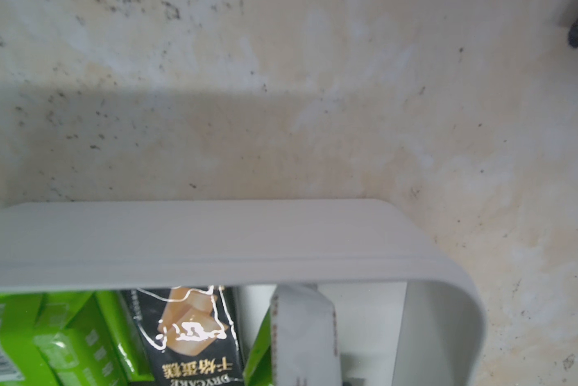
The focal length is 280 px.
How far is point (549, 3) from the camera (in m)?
0.10
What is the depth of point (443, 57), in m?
0.10
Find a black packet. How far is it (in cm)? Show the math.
Location: (189, 334)
Opposite edges: (146, 353), (236, 336)
Apparent size = sqrt((236 - 146)**2 + (353 - 336)**2) = 92 px
True size ~ 4.0 cm
Depth = focal length * true size / apparent size = 280 * 4.0 / 92 = 12.2 cm
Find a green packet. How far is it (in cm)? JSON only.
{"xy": [123, 334], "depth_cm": 11.9}
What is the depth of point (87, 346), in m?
0.10
